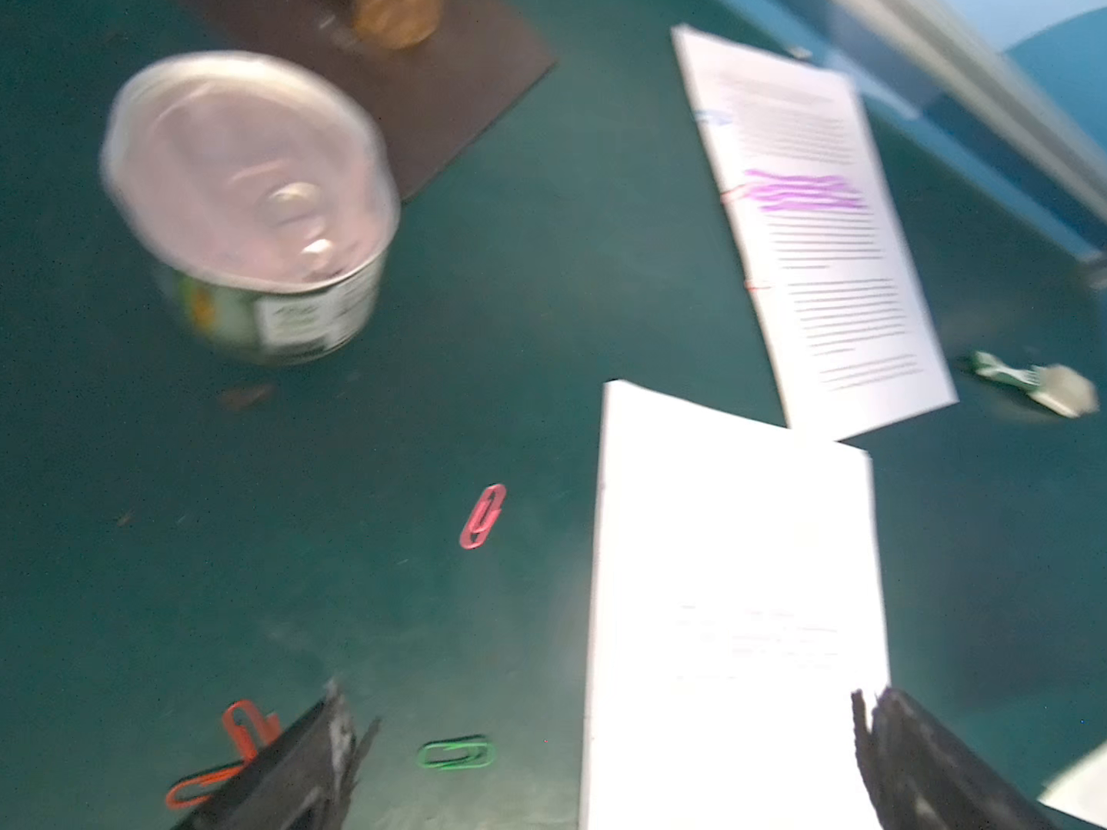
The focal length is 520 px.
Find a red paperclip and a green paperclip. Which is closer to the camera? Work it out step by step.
Red paperclip: pixel (485, 514), depth ≈ 22.9 cm
Green paperclip: pixel (465, 751), depth ≈ 20.5 cm
Depths: 20.5 < 22.9
Closer to the camera: green paperclip
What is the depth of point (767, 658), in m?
0.286
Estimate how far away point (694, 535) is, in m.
0.281
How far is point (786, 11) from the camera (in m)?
0.422
